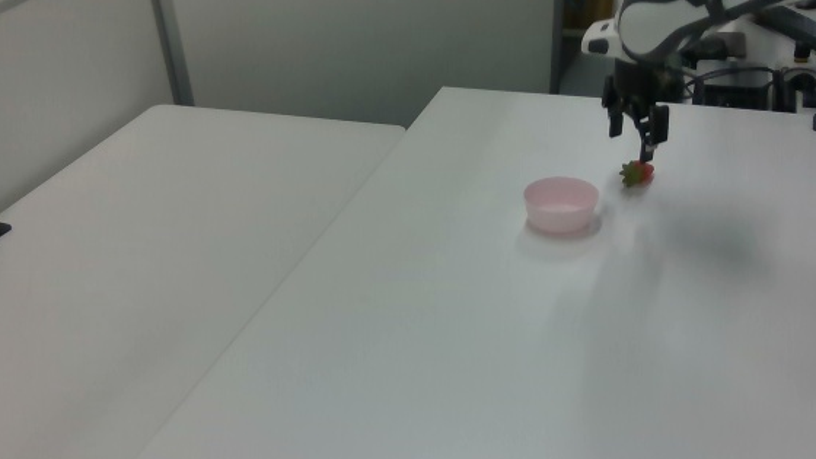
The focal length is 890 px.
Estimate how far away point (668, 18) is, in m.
1.140
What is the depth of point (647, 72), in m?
1.340
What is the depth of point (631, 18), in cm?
117.4
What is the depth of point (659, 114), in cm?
135.8
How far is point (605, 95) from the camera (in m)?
1.470
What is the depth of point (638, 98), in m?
1.381
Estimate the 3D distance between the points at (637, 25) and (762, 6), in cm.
16.3
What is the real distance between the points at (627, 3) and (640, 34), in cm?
4.7
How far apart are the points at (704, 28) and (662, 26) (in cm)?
5.6
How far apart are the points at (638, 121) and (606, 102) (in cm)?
9.8
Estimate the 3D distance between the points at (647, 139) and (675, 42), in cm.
25.3
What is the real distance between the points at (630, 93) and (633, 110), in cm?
3.3
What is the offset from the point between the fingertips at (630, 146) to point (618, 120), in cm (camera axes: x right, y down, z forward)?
-1.6, -4.6, 1.2
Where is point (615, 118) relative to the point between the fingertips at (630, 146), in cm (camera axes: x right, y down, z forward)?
-2.2, -4.8, 0.8
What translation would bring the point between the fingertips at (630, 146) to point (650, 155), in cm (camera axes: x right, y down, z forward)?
2.0, 2.4, -4.8
